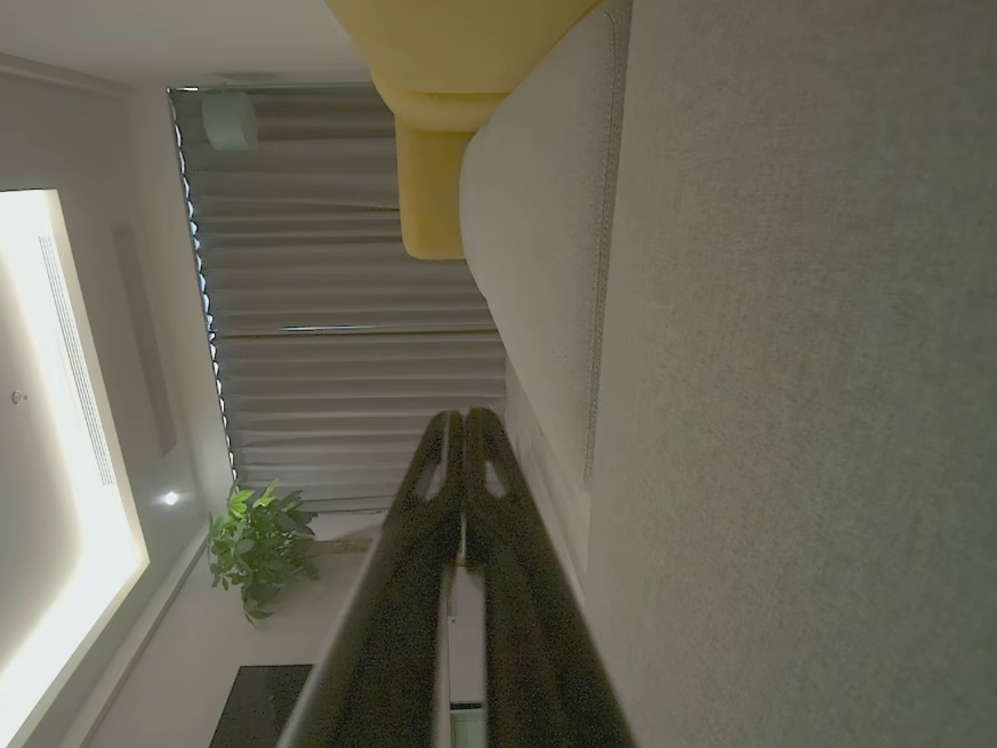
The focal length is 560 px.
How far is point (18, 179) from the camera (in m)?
2.492
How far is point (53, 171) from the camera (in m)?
2.734
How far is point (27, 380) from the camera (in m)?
2.780
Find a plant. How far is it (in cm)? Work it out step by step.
Pixel: (262, 535)
Opposite edges: (208, 557), (307, 549)
Size in pixels = √((307 - 208)² + (557 - 549)²) = 99 px
Physical size ≈ 60.2 cm
Depth = focal length · physical size / size in pixels = 560 · 60.2 / 99 = 340.5 cm
